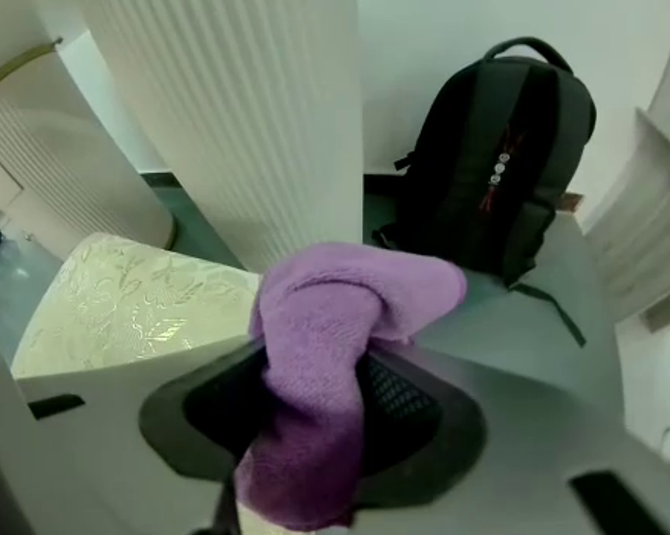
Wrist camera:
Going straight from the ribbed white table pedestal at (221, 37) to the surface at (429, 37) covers 0.452 meters.
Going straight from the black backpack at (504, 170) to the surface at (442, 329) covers 0.372 meters.
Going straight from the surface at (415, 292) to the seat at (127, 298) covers 0.197 meters.
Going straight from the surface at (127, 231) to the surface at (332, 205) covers 0.648 meters.
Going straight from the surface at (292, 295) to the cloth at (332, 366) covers 0.031 meters.
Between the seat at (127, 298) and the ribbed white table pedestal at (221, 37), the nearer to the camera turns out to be the ribbed white table pedestal.
